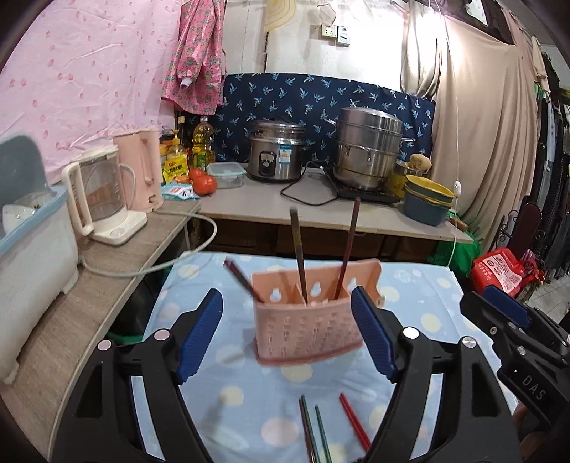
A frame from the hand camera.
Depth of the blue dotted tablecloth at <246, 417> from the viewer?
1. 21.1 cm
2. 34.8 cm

1.

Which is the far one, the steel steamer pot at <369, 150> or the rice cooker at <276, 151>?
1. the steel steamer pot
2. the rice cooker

2.

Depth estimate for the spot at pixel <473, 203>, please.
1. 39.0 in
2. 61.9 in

1.

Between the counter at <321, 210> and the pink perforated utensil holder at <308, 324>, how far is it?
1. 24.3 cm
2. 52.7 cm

2.

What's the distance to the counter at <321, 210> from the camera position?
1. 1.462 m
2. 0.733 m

2.

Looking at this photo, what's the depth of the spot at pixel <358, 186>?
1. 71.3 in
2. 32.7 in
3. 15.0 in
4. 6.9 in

2.

